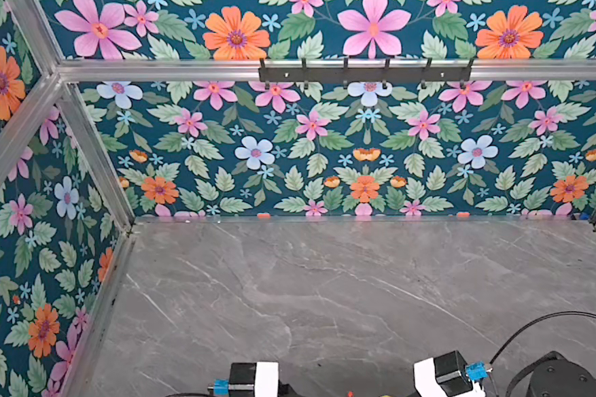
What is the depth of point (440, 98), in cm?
102.2
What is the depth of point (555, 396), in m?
0.436
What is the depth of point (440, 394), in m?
0.464
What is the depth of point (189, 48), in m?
0.931
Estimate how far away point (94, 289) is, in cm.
114.7
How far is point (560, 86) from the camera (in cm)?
99.9
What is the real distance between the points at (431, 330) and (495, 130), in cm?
45.7
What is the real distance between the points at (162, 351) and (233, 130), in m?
0.486
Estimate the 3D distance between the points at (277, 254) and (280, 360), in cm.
27.4
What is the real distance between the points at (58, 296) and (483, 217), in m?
0.985
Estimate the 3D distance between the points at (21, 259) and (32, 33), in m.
0.400
